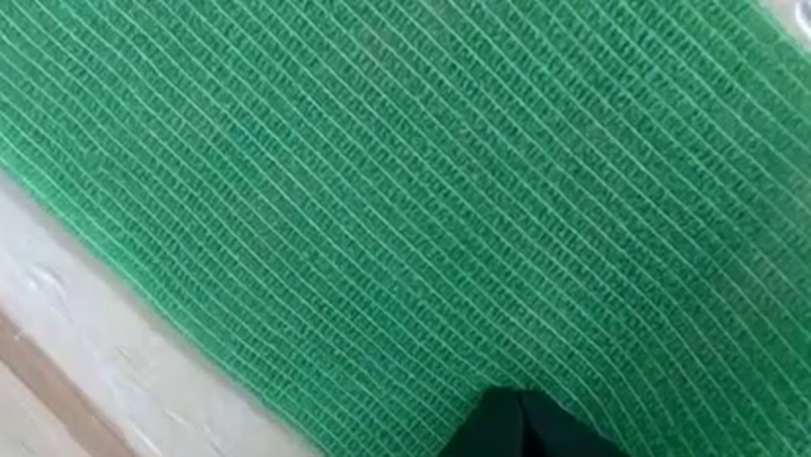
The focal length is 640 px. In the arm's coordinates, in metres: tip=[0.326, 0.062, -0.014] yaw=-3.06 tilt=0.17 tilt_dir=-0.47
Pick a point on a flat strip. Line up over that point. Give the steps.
Flat strip: at (500, 306)
Going straight down, the gripper lands at: (522, 417)
Gap right in the image ≈ -0.004 m
Gap up in the image ≈ 0.020 m
Image right, in the arm's axes = (cos(yaw), sin(yaw)) = (cos(-3.06), sin(-3.06)) = (-0.997, -0.082)
Image up, in the arm's axes = (-sin(yaw), cos(yaw)) = (0.082, -0.997)
Move = gap right × image right + gap up × image up = -0.004 × (-0.997, -0.082) + 0.020 × (0.082, -0.997) = (0.006, -0.020) m
New position = tip + move = (0.326, 0.062) + (0.006, -0.020) = (0.332, 0.042) m
Length of the move = √(0.006² + (-0.020)²) = 0.021 m
Lined up before moving (within 0.02 m)? 0.021 ≥ 0.02, so no
